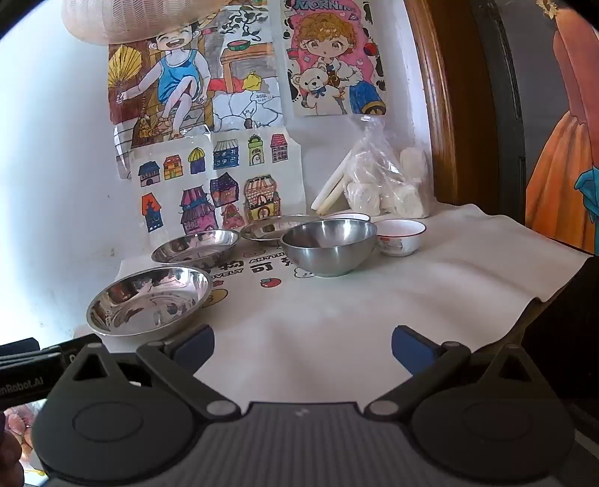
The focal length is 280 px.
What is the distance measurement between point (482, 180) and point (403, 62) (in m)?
0.390

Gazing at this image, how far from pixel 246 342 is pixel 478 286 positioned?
0.248m

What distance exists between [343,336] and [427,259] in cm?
19.0

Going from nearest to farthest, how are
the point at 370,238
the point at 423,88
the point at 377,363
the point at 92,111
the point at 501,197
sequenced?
the point at 377,363
the point at 370,238
the point at 92,111
the point at 423,88
the point at 501,197

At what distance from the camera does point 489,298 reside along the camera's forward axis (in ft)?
0.769

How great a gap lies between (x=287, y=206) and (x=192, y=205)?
0.208m

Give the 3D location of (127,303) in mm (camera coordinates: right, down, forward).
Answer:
(-229, 57, 305)

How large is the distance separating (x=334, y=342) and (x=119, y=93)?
604 mm

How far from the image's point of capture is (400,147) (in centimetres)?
56.7

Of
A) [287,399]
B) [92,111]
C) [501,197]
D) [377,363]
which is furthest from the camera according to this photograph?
[501,197]

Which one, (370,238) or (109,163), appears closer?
(370,238)

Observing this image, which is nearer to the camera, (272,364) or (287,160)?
(272,364)

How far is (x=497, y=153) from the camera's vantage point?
619mm

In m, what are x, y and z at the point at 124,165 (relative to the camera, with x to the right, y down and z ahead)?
(-0.370, -0.195, 0.463)

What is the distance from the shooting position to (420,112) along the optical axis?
2.009 ft

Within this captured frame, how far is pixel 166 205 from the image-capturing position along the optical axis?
1.713 ft

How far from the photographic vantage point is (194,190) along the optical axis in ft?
1.754

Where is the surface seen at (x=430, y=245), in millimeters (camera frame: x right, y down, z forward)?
(196, -22, 398)

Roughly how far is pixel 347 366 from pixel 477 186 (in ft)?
2.163

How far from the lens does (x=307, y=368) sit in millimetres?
205

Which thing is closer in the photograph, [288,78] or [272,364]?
[272,364]

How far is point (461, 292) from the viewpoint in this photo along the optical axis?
0.867 ft

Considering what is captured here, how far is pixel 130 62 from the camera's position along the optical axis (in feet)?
1.266
